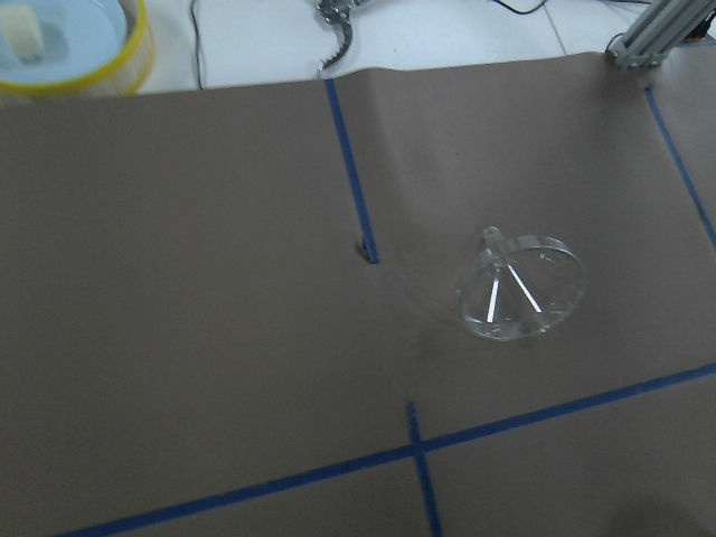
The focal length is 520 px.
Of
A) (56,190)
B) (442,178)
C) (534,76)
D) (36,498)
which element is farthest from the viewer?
(534,76)

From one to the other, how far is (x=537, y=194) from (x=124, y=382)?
44.4 centimetres

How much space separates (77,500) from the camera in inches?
15.53

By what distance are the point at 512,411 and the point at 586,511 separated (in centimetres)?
10.5

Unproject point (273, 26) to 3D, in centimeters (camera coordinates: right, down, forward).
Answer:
(-11.5, -33.2, 70.3)

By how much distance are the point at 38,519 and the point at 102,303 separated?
170 mm

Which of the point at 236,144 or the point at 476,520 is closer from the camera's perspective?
the point at 476,520

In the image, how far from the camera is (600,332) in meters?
0.520

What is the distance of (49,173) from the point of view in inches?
18.63

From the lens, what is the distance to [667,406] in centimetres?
50.6

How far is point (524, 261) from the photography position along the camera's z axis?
1.748 feet

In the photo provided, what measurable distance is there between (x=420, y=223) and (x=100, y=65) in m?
0.403

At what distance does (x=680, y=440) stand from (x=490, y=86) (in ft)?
1.375

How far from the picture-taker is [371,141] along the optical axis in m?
0.546

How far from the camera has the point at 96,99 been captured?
506 millimetres

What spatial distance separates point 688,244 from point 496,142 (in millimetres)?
242

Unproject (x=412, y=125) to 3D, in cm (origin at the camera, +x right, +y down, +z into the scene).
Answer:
(5.8, -15.7, 56.1)

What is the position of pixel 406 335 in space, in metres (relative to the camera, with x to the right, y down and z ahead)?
(0.045, 0.059, 0.483)

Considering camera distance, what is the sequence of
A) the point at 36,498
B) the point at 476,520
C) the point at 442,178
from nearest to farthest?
1. the point at 36,498
2. the point at 476,520
3. the point at 442,178

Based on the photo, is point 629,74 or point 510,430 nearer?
point 510,430

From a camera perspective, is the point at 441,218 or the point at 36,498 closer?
the point at 36,498

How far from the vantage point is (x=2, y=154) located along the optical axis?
1.546ft

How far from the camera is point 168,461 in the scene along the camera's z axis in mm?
414
